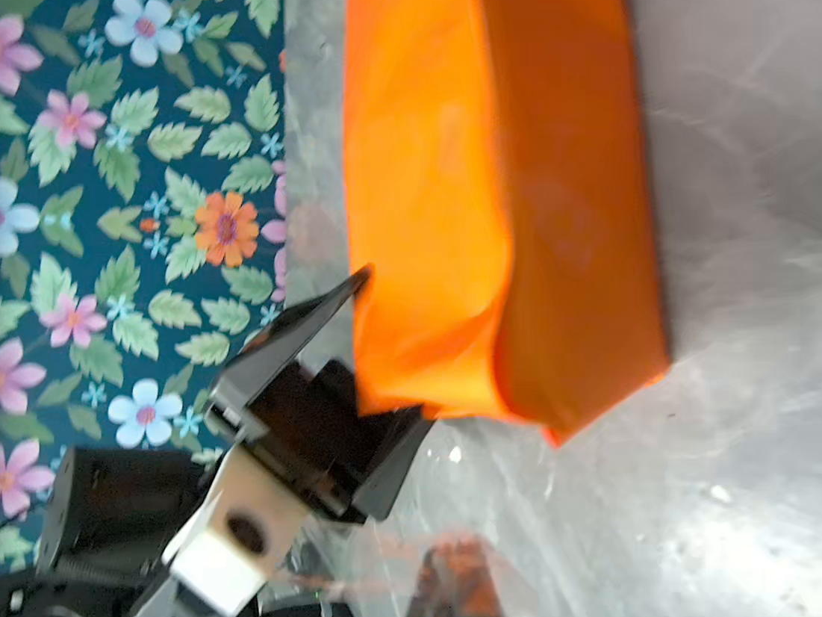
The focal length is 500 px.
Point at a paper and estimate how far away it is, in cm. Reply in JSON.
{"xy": [476, 122], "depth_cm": 15.2}
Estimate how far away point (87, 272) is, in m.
0.663
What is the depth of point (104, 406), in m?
0.680
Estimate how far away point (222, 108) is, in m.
0.738
